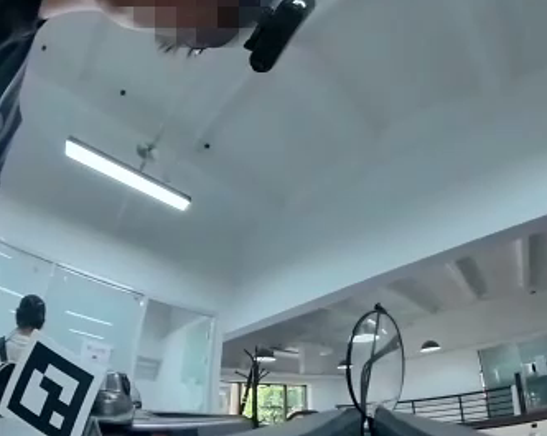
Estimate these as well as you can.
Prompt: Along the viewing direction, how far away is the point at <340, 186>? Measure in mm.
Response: I'd estimate 2718 millimetres.

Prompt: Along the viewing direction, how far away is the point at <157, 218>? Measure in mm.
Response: I'd estimate 3558 millimetres.

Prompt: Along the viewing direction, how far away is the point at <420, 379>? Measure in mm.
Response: I'd estimate 4639 millimetres.

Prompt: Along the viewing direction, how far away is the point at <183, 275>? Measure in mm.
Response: I'd estimate 3364 millimetres.

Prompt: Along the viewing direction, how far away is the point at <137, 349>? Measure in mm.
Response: I'd estimate 2526 millimetres.

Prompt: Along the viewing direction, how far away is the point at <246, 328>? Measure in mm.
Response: I'd estimate 2956 millimetres.

